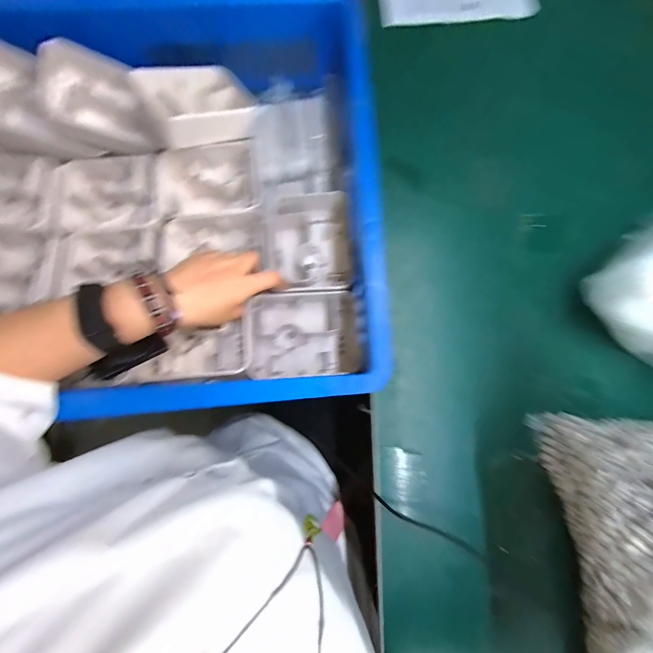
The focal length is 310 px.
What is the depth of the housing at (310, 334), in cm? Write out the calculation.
Edge pixels: (246, 339), (361, 339)
True span ≈ 13.9 cm
Apparent span = 361 − 246 = 115 px
Depth = focal length × true span ÷ apparent span = 310 × 13.9 ÷ 115 = 37.5 cm
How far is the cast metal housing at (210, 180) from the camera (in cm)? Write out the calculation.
Edge pixels: (155, 187), (252, 176)
True span ≈ 12.9 cm
Apparent span = √((252 − 155)² + (187 − 176)²) = 98 px
Depth = focal length × true span ÷ apparent span = 310 × 12.9 ÷ 98 = 40.8 cm
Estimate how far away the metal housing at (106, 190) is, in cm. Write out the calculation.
Edge pixels: (58, 193), (155, 193)
True span ≈ 12.9 cm
Apparent span = 155 − 58 = 97 px
Depth = focal length × true span ÷ apparent span = 310 × 12.9 ÷ 97 = 41.2 cm
